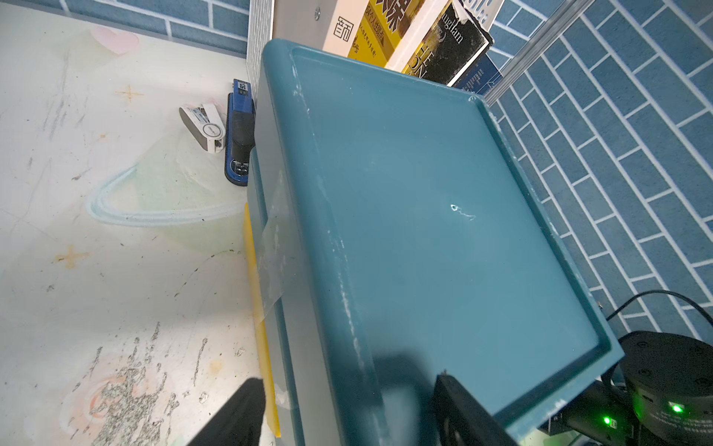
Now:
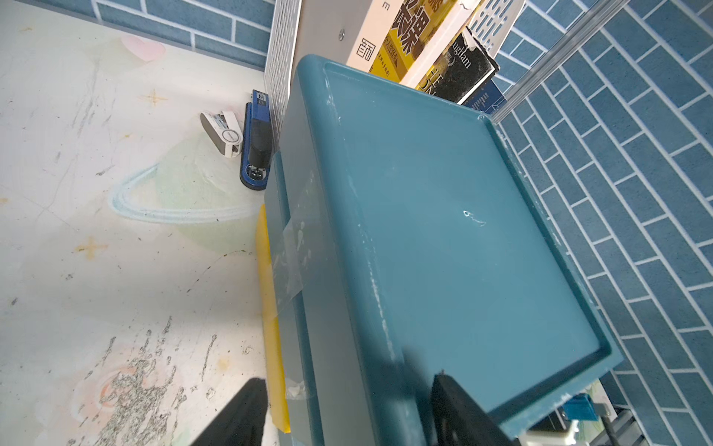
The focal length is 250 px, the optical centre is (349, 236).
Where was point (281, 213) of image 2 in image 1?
[260, 213]
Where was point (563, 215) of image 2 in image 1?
[564, 194]
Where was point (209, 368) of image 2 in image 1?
[201, 372]
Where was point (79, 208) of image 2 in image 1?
[56, 216]
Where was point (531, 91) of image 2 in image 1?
[530, 64]
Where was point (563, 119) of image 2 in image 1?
[564, 93]
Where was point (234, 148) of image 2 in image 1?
[217, 143]
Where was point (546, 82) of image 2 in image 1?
[546, 53]
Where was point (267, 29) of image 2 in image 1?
[246, 12]
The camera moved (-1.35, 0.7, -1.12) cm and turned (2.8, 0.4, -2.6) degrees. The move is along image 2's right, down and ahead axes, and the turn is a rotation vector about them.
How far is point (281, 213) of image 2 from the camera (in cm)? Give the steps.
Same point in image 1: (260, 213)
Lens distortion: small
Corrected for the turn = (260, 213) rotated by (-2.8, -0.4, 2.6) degrees = (259, 221)
Shift in x = 259 - 281 = -22 px
Pixels from centre = 259 - 349 = -90 px
Depth = (focal length × move right - pixels from centre × move ahead) / shift = (250 × (-1.35) - (-90) × (-1.12)) / (-22) = (-337.5 - 100.8) / (-22) = -438.3 / (-22) = 19.9 cm
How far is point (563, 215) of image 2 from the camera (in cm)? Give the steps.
Same point in image 1: (564, 194)
Lens distortion: small
Corrected for the turn = (564, 194) rotated by (-2.8, -0.4, 2.6) degrees = (561, 216)
Shift in x = 561 - 563 = -2 px, too small to triangulate
Depth by eye ≈ 61.8 cm
